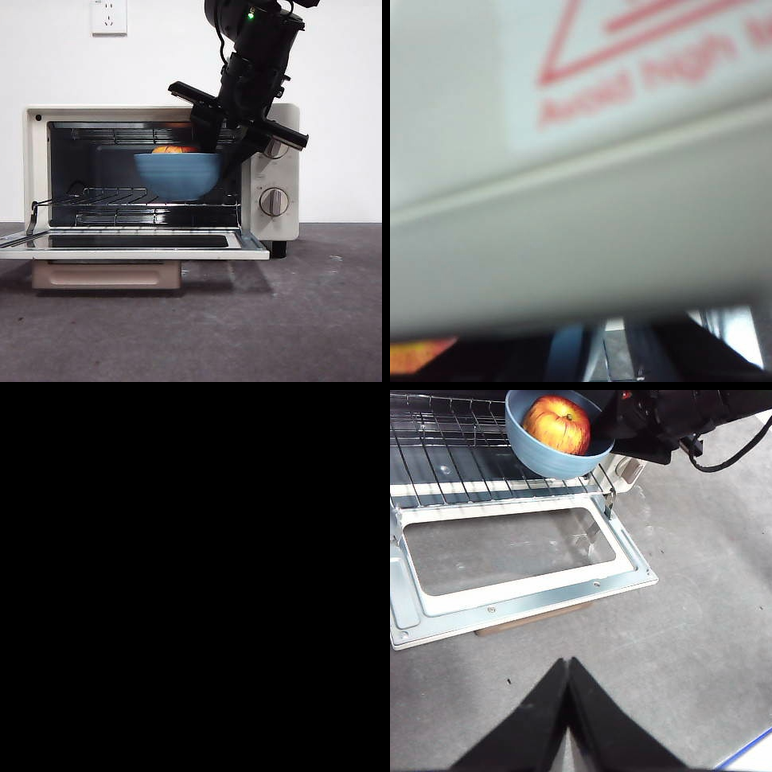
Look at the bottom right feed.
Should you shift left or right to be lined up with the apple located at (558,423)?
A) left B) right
A) left
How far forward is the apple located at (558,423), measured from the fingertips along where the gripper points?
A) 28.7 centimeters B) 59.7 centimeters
A) 28.7 centimeters
